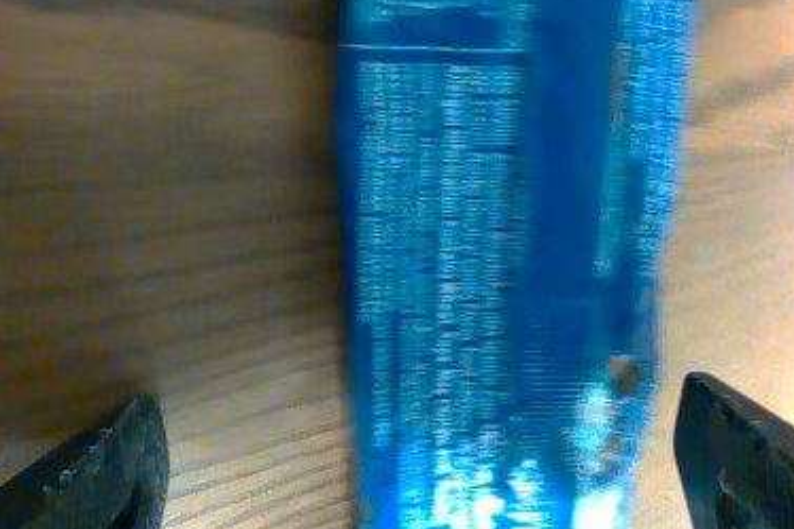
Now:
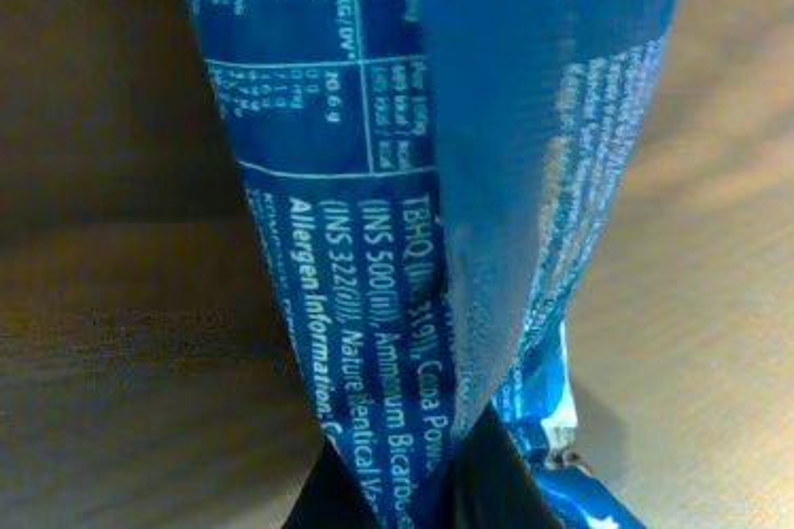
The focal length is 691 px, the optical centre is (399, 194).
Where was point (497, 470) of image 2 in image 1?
on the gripper
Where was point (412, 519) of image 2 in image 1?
on the gripper
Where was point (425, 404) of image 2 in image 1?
moved
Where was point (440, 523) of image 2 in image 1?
on the gripper
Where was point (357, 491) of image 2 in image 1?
on the gripper
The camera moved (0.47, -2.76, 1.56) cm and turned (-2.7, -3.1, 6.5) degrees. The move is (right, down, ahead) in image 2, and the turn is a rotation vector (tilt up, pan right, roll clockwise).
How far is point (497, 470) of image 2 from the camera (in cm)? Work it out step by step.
Match in image 1: it moves with the camera, so can't triangulate
Depth by eye ≈ 6.5 cm
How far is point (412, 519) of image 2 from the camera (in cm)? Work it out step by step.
Match in image 1: it moves with the camera, so can't triangulate
Depth by eye ≈ 6.2 cm
